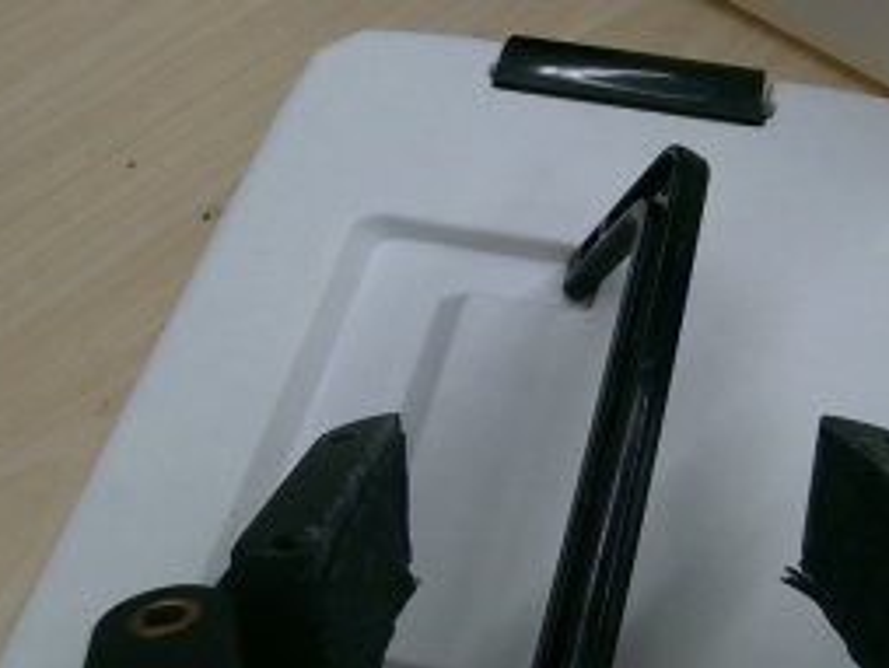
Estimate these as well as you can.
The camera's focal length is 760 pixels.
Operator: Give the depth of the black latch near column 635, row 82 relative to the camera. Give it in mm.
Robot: Roughly 187 mm.
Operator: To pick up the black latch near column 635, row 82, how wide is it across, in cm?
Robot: Roughly 1.5 cm.
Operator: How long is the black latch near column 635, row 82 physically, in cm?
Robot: Roughly 6.8 cm.
